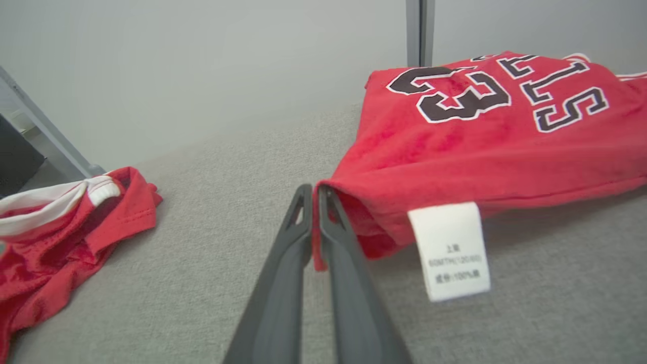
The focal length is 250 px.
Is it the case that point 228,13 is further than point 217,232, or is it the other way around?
point 228,13

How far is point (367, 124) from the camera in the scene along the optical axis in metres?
0.224

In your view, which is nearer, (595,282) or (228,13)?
(595,282)

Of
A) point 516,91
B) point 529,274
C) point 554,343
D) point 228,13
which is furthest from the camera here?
point 228,13

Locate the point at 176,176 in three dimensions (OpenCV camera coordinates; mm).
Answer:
(-188, 2, 315)

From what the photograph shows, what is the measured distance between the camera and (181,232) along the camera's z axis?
0.742ft

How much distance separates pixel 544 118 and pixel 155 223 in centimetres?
35.8

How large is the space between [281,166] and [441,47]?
21.77 inches

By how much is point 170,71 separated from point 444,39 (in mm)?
661

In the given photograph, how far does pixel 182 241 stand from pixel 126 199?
7.1 cm

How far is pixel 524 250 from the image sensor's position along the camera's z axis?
0.140 metres

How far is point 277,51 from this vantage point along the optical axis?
570 millimetres

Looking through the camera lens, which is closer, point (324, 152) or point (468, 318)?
point (468, 318)

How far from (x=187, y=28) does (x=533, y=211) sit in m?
0.671

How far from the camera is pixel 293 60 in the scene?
58.6cm

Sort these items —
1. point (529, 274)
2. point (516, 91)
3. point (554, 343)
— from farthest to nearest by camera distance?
point (516, 91) → point (529, 274) → point (554, 343)

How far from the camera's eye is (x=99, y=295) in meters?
0.196

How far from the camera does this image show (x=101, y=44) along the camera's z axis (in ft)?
1.784

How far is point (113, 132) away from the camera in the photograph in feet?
2.267

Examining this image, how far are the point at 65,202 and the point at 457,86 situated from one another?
1.217ft

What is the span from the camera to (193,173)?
308 millimetres

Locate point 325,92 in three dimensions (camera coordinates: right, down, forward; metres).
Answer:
(0.008, -0.211, 0.636)

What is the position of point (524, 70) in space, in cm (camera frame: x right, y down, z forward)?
(18.7, -9.7, 22.1)
